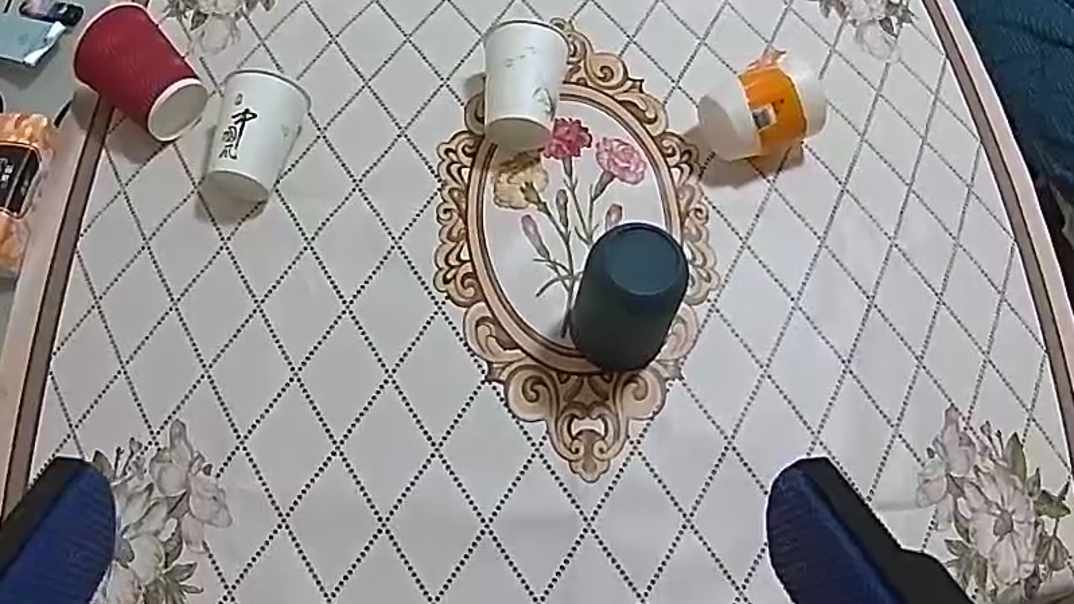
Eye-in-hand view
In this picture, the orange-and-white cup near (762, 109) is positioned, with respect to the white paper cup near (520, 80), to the right.
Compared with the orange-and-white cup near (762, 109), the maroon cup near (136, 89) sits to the left in the photo.
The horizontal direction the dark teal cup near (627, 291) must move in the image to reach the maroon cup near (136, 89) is left.
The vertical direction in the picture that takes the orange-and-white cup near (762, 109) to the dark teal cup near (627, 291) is down.
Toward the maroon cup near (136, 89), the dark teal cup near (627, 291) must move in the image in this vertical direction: up.
